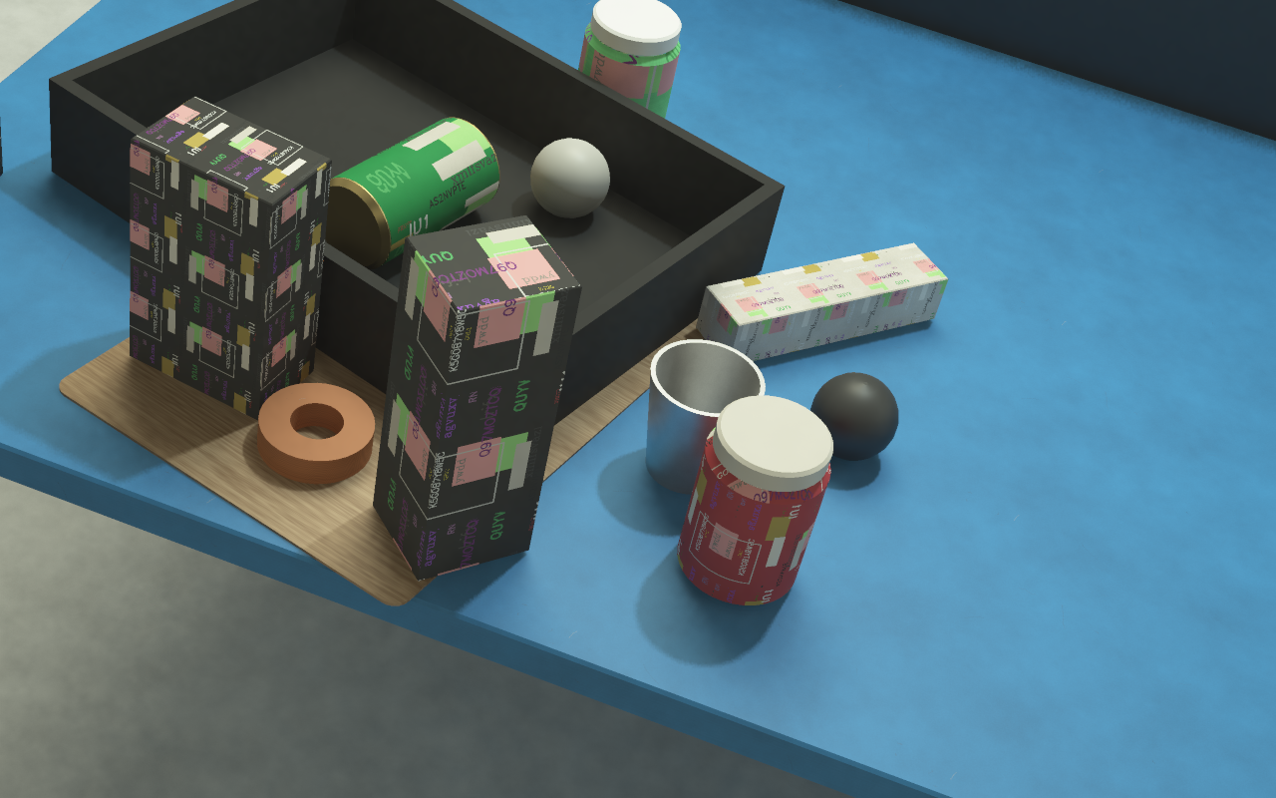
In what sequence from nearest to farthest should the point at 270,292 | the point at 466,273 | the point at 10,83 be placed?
the point at 466,273
the point at 270,292
the point at 10,83

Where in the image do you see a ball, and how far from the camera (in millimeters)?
(569, 178), 1318 millimeters

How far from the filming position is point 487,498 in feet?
3.46

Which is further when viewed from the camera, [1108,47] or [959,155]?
[1108,47]

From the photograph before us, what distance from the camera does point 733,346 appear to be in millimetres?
1255

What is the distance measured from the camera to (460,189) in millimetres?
1282

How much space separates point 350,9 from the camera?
4.804ft

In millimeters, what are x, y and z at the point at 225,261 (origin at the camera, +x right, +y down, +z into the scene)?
(-237, -79, 1084)

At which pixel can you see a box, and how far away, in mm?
[822,302], 1278 mm

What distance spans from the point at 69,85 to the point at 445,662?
79.6 centimetres

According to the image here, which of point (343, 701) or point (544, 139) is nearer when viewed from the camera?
point (544, 139)

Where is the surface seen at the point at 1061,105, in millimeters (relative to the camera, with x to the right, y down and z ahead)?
(363, -252, 1618)

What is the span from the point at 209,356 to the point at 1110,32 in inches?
34.51

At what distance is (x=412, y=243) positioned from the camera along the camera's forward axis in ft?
3.21

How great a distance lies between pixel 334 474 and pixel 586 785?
0.75 metres

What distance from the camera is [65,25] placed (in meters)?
2.58

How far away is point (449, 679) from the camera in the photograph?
184.7cm

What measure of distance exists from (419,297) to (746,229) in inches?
14.40

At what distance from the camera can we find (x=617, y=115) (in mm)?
1357
